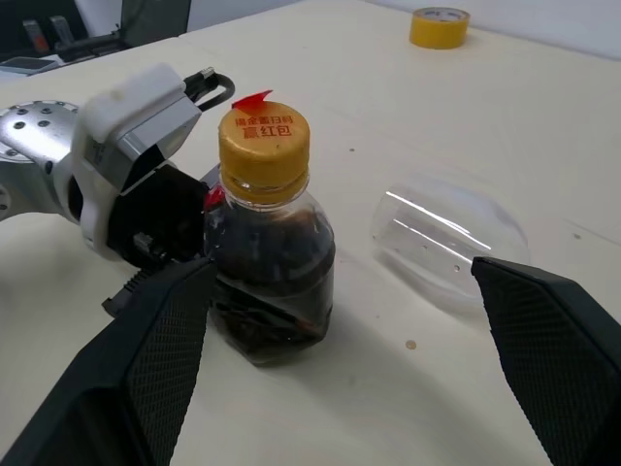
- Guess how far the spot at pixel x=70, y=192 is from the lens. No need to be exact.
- 21 cm
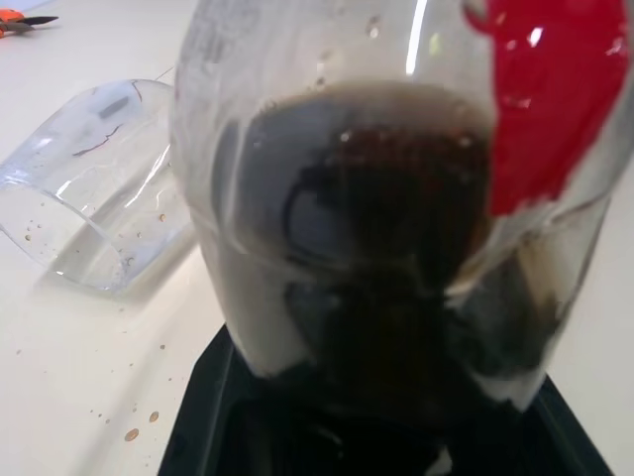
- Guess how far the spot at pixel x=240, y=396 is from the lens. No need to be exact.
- 6 cm
